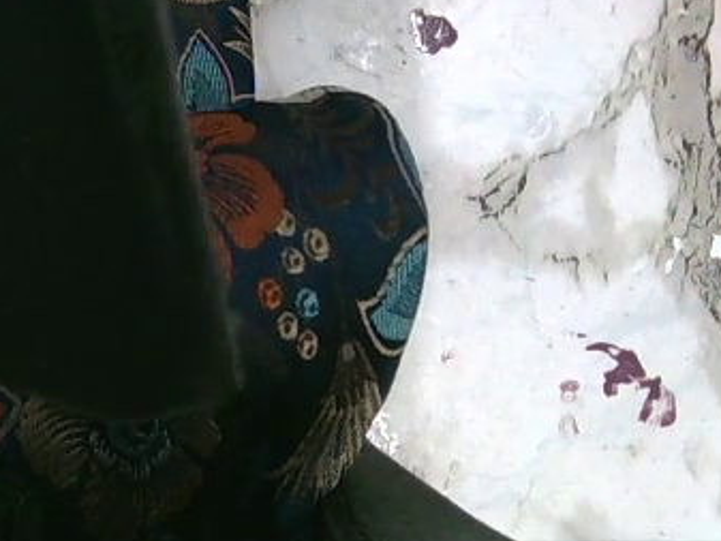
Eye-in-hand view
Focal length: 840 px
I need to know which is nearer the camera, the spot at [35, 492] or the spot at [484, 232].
The spot at [35, 492].

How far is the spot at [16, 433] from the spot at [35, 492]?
About 0.8 centimetres.

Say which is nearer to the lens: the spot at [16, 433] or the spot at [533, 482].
The spot at [16, 433].

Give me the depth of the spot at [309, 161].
About 9.3 centimetres.

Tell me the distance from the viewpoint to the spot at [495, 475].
About 17.4 centimetres.

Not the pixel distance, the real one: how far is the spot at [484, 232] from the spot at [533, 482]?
About 5.3 centimetres.

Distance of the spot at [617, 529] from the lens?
About 18.3 centimetres.

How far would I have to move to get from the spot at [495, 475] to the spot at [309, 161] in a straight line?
About 10.3 centimetres.

